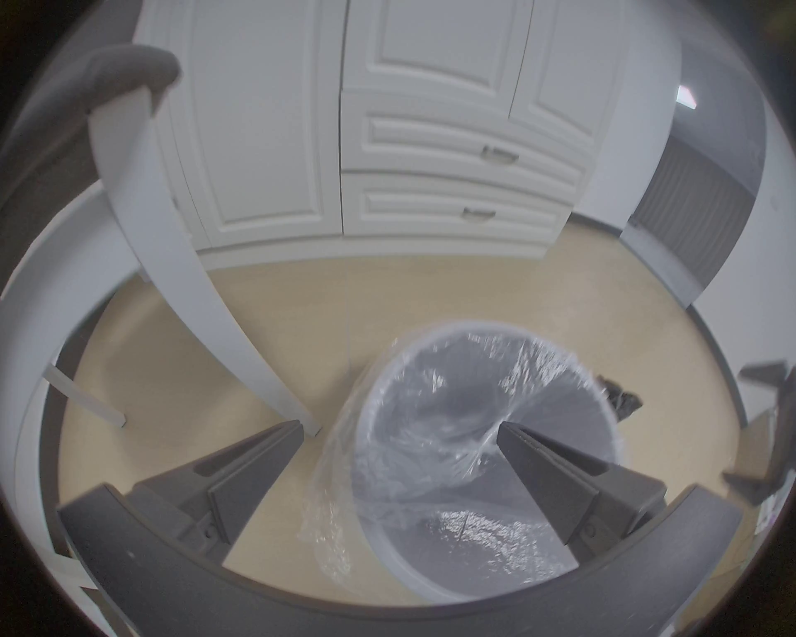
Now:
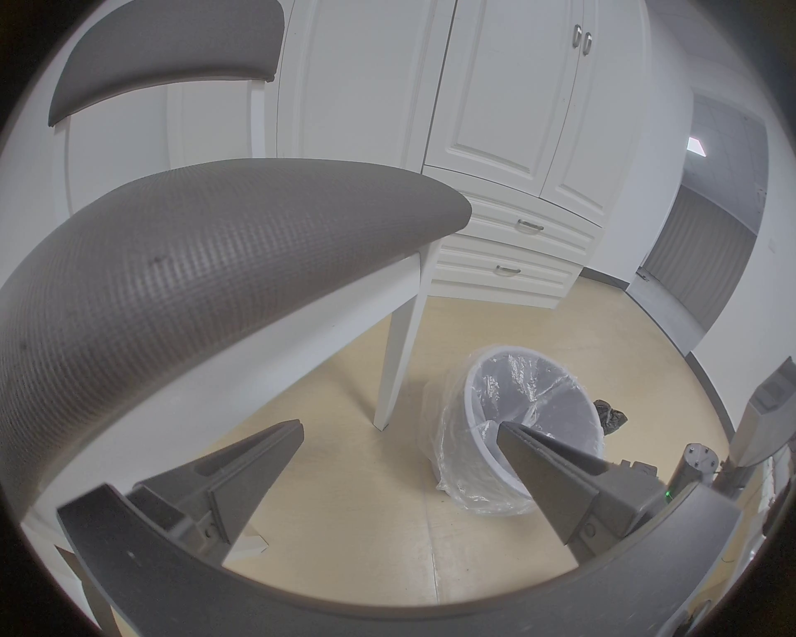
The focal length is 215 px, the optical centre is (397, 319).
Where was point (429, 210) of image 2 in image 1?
moved
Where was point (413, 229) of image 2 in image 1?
moved
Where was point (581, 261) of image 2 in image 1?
[570, 200]
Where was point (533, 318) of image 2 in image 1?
[516, 270]
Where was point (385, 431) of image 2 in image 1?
[318, 437]
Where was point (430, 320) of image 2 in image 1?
[383, 285]
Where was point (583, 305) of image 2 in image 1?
[574, 254]
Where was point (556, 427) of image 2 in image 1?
hidden
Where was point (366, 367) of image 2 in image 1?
[298, 355]
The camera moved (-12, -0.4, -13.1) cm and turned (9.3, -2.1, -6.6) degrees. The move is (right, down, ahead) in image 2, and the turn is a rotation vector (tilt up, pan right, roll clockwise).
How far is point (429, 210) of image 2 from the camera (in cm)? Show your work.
Same point in image 1: it moved, so can't triangulate
Estimated depth ≈ 9.9 cm
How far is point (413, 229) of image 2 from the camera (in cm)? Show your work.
Same point in image 1: it moved, so can't triangulate
Estimated depth ≈ 9.1 cm
